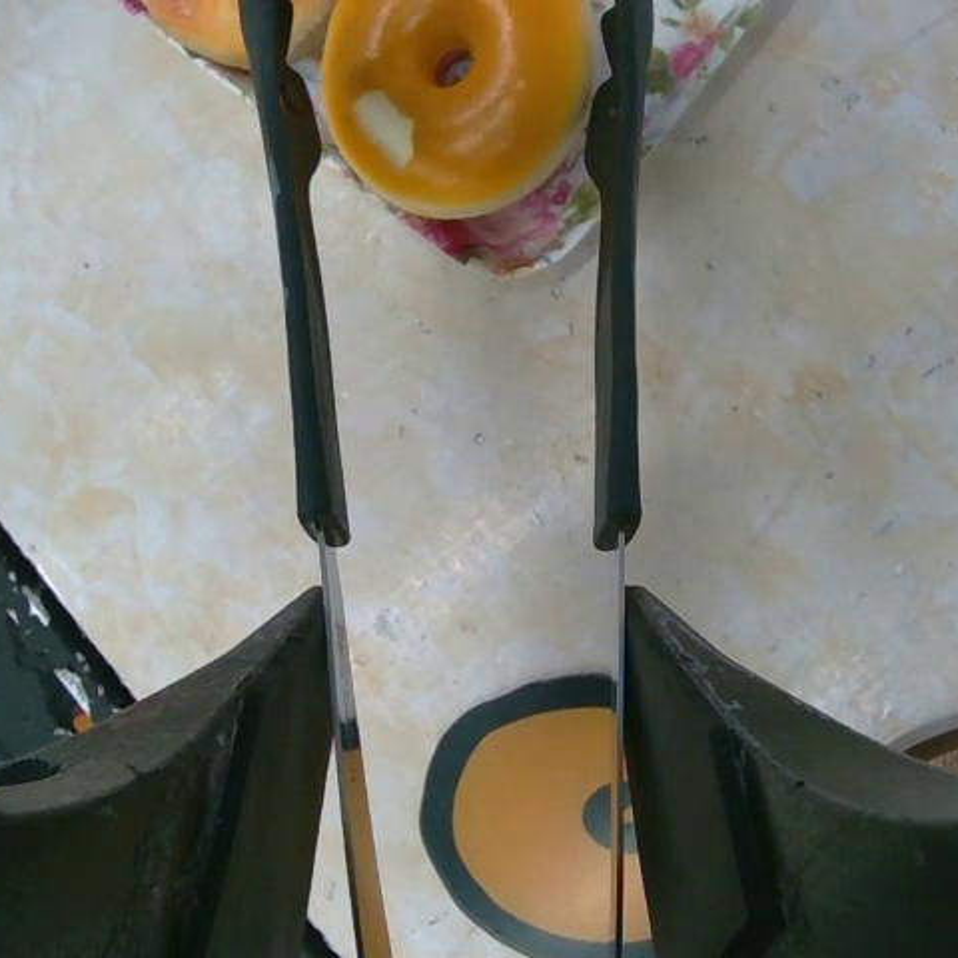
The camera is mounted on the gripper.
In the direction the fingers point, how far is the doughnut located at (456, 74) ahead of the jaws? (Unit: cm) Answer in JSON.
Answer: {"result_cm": 13.5}
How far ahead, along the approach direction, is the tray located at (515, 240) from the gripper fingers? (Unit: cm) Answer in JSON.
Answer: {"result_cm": 12.2}
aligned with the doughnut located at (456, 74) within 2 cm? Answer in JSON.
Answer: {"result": false}
